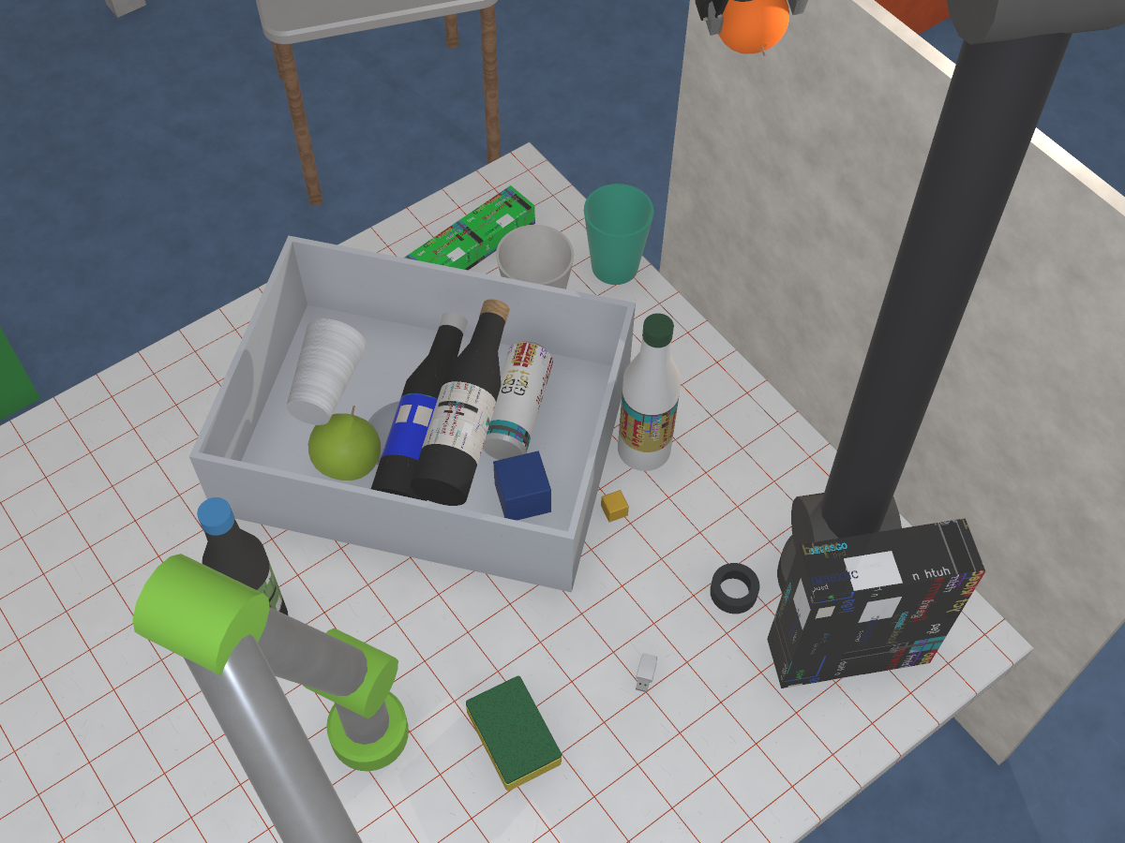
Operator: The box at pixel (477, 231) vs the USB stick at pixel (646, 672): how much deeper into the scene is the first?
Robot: Roughly 0.27 m.
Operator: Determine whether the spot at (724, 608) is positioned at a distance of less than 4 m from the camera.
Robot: Yes.
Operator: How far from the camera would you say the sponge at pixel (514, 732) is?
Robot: Roughly 1.33 m.
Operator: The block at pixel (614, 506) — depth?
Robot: Roughly 1.48 m.
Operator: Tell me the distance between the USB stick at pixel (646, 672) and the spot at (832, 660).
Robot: Roughly 0.19 m.
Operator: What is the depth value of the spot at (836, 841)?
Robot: Roughly 2.14 m.
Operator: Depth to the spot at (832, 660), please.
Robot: Roughly 1.35 m.
